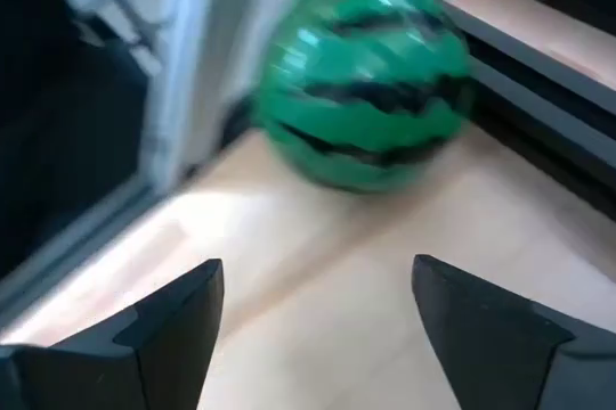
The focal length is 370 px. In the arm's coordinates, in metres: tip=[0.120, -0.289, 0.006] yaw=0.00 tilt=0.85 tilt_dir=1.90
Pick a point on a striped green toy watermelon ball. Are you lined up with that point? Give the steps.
Striped green toy watermelon ball: pixel (367, 106)
Going straight down, the gripper lands at: (330, 286)
Offset right in the image ≈ 0.022 m
Offset up in the image ≈ 0.034 m
Image right, in the arm's axes = (cos(yaw), sin(yaw)) = (cos(0.00), sin(0.00)) = (1.000, 0.000)
Image up, in the arm's axes = (-sin(yaw), cos(yaw)) = (0.000, 1.000)
Move = offset right * image right + offset up * image up = 0.022 * (1.000, 0.000) + 0.034 * (0.000, 1.000) = (0.022, 0.034) m
Target = tip + move = (0.120, -0.289) + (0.022, 0.034) = (0.142, -0.255) m
Length of the move = sqrt(0.022^2 + 0.034^2) = 0.040 m
Lined up (within 0.02 m)? 0.040 >= 0.02, so no
